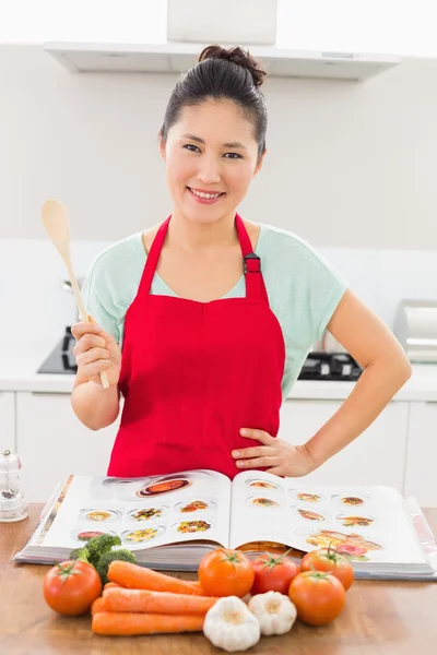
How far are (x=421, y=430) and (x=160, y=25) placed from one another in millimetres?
1728

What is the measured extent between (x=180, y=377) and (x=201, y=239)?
0.93ft

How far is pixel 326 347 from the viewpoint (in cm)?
288

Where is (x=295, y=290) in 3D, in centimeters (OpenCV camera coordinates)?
(15, -7, 159)

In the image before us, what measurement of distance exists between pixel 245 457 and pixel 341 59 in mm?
1354

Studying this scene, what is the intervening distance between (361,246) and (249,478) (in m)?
1.75

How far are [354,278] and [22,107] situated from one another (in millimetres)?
1393

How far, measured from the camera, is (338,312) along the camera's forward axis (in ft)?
5.20

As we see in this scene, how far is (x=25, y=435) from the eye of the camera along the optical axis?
8.44 feet

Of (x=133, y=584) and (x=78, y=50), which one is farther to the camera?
(x=78, y=50)

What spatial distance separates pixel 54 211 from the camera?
1.32 metres

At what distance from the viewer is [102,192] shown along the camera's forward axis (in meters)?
2.89

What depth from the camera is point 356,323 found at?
1580 mm

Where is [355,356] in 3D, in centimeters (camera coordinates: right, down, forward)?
(28, 6, 161)

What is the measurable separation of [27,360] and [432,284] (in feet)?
5.15

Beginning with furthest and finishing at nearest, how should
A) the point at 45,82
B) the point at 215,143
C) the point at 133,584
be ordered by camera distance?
1. the point at 45,82
2. the point at 215,143
3. the point at 133,584

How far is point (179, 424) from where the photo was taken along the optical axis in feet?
5.11

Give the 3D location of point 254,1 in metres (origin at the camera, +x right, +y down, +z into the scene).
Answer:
(0.11, -1.04, 2.54)

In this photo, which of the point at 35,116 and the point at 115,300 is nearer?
the point at 115,300

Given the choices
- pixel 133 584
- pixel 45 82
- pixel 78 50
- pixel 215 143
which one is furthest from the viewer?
pixel 45 82

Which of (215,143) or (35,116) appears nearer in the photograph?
(215,143)

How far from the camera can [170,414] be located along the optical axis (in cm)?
157

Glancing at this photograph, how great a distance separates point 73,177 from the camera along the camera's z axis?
287 cm
